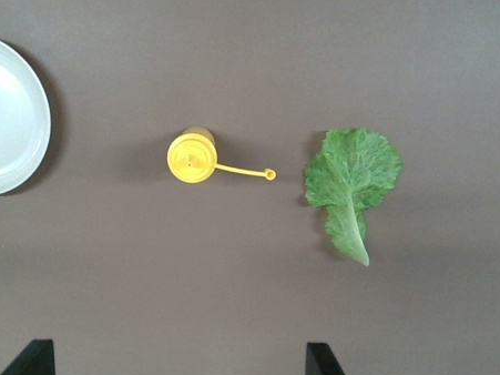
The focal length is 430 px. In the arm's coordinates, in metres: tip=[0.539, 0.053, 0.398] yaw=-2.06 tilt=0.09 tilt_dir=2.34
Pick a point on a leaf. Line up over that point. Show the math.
Leaf: pixel (356, 166)
Where the gripper would land: (209, 180)
Error right in the image ≈ 0.183 m
Error up in the image ≈ 0.017 m
Image right, in the arm's axes = (cos(yaw), sin(yaw)) = (cos(-2.06), sin(-2.06)) = (-0.470, -0.883)
Image up, in the arm's axes = (-sin(yaw), cos(yaw)) = (0.883, -0.470)
Move = error right * image right + error up * image up = 0.183 * (-0.470, -0.883) + 0.017 * (0.883, -0.470) = (-0.071, -0.170) m
New position = tip + move = (0.539, 0.053) + (-0.071, -0.170) = (0.468, -0.117) m
Distance to move = sqrt((-0.071)^2 + (-0.170)^2) = 0.184 m
Lined up before the move (within 0.02 m)? 0.184 >= 0.02, so no
